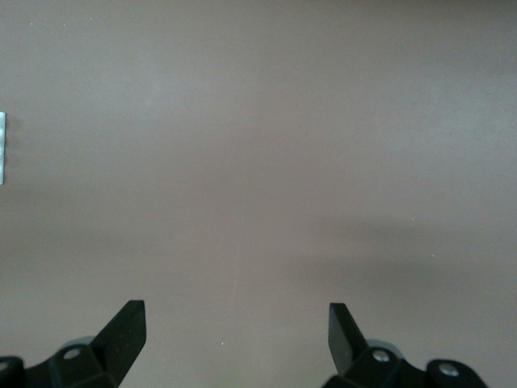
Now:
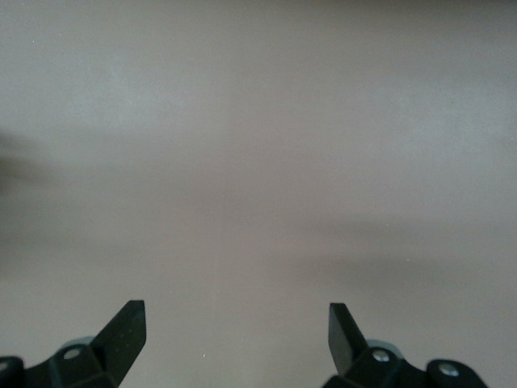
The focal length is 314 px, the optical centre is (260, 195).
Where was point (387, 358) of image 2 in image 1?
on the gripper
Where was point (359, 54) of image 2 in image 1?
[392, 43]
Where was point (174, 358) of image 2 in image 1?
[191, 345]
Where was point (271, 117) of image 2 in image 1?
[299, 106]
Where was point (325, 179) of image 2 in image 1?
[351, 170]
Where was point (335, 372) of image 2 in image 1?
on the gripper
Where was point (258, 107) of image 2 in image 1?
[286, 96]
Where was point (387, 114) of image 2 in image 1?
[417, 106]
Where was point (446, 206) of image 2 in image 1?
[474, 202]
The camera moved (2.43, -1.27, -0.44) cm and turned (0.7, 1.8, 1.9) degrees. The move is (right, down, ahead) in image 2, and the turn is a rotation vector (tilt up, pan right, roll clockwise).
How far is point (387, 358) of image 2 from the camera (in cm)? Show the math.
Same point in image 1: it moves with the camera, so can't triangulate
Depth ≈ 10.1 cm
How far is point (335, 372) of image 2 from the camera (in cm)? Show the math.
Same point in image 1: it moves with the camera, so can't triangulate
Depth ≈ 61.1 cm
